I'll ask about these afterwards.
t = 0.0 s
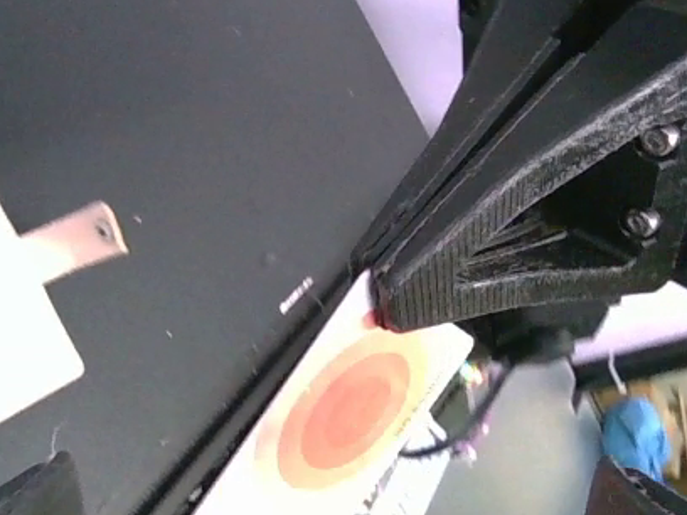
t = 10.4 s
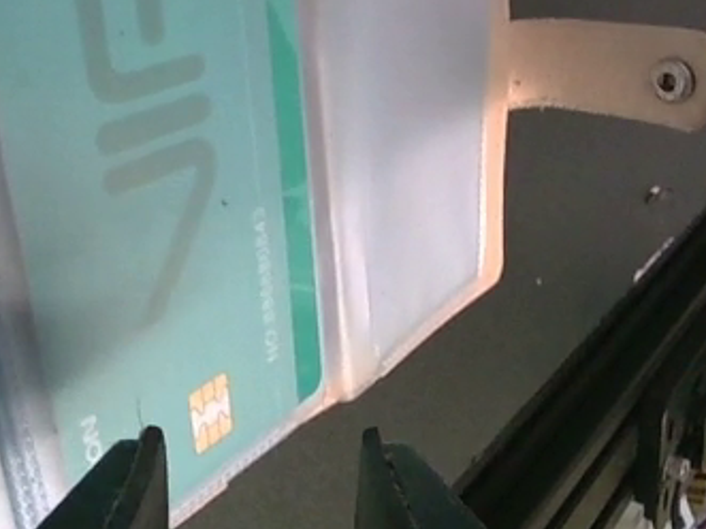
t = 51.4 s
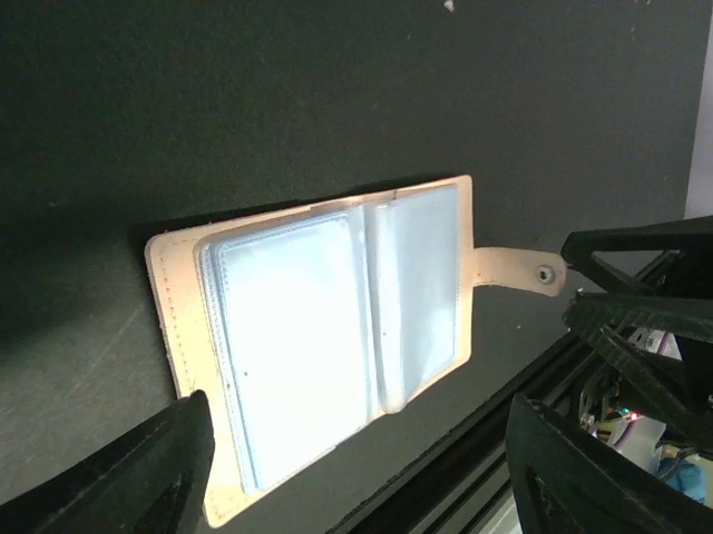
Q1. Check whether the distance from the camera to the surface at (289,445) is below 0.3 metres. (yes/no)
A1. yes

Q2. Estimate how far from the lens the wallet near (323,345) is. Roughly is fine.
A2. 0.17 metres

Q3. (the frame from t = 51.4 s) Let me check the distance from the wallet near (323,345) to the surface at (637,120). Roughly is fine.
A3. 0.37 metres

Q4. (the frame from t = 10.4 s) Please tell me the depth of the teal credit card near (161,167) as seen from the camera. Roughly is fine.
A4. 0.11 metres

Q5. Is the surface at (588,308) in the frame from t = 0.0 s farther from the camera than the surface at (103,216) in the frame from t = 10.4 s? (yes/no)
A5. yes

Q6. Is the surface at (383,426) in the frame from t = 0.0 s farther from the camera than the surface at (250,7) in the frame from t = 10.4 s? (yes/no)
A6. yes

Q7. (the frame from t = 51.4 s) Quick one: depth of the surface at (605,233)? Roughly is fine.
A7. 0.22 metres

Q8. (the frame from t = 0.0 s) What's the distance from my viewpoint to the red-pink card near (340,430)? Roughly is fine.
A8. 0.14 metres

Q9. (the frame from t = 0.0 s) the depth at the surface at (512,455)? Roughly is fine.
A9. 0.59 metres

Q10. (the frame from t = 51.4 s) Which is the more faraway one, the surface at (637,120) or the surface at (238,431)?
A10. the surface at (637,120)

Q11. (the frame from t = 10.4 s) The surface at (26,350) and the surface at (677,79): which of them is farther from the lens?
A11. the surface at (677,79)

